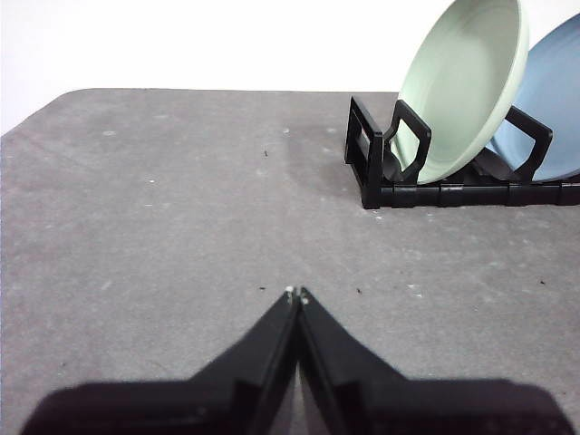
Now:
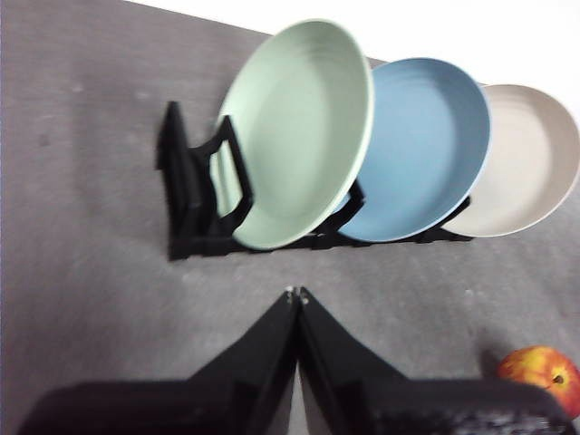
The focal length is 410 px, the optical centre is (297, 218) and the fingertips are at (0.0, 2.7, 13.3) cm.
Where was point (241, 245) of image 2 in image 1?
[427, 194]
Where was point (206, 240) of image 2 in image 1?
[393, 190]
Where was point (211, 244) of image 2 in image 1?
[398, 193]
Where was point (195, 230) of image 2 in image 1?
[381, 179]
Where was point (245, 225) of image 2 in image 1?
[427, 170]
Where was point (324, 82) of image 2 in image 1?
[482, 36]
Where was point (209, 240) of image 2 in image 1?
[396, 190]
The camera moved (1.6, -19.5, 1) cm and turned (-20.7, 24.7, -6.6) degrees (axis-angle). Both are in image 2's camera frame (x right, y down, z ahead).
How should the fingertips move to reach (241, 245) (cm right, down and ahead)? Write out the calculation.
In image 1: (427, 194)
Lens distortion: small
With the camera's turn undone = (427, 194) rotated by (20.7, -24.7, 6.6) degrees = (259, 44)
Disparity in y = 44 - 245 = -201 px
Pixels from centre = 44 - 218 = -174 px
Depth = (focal length * move down - pixels from centre * move ahead) / disparity = (410 * (-19.5) - (-174) * 1) / (-201) = (-7995 - (-174)) / (-201) = -7821 / (-201) = 38.9 cm
Right of the camera = (x - centre x) * depth / focal length = (241 - 297) * 38.9 / 410 = -5.3 cm
Down from the camera = (y - centre y) * depth / focal length = (245 - 218) * 38.9 / 410 = 2.6 cm
Offset = (right, down, depth) - fingertips = (-5.3, 2.6, 38.9) - (0.0, 2.7, 13.3) = (-5.3, -0.1, 25.6) cm
Would the fingertips close on that exact spot? no
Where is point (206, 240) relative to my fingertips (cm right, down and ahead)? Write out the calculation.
In image 1: (393, 190)
Lens distortion: small
With the camera's turn undone = (393, 190) rotated by (20.7, -24.7, 6.6) degrees = (225, 31)
Disparity in y = 31 - 240 = -209 px
Pixels from centre = 31 - 218 = -187 px
Depth = (focal length * move down - pixels from centre * move ahead) / disparity = (410 * (-19.5) - (-187) * 1) / (-209) = (-7995 - (-187)) / (-209) = -7808 / (-209) = 37.4 cm
Right of the camera = (x - centre x) * depth / focal length = (206 - 297) * 37.4 / 410 = -8.3 cm
Down from the camera = (y - centre y) * depth / focal length = (240 - 218) * 37.4 / 410 = 2.0 cm
Offset = (right, down, depth) - fingertips = (-8.3, 2.0, 37.4) - (0.0, 2.7, 13.3) = (-8.3, -0.7, 24.1) cm
Would the fingertips close on that exact spot? no
